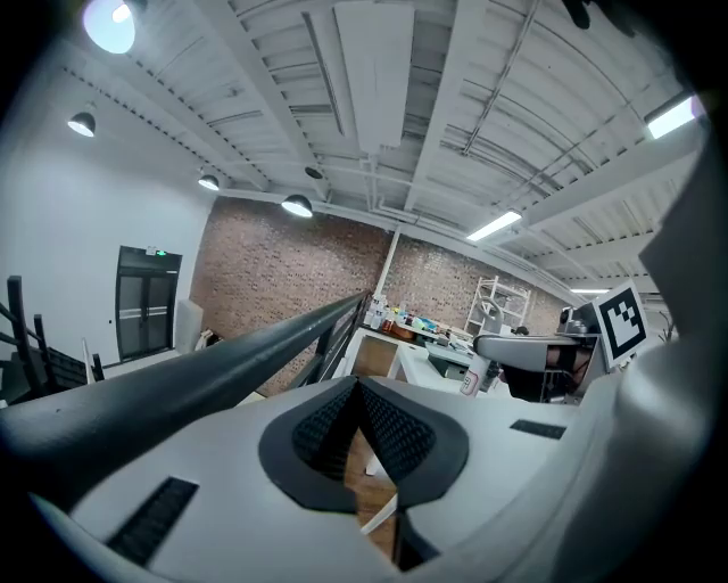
Prompt: Depth-wise, how much farther is point column 334, row 210 than point column 381, row 371?
Response: Around 1.52 m.

Prompt: Find the distance between point column 412, row 282 and point column 491, row 265.
Response: Around 2.05 m.

Prompt: What depth does the camera see point column 412, row 282 at?
Response: Around 3.61 m.

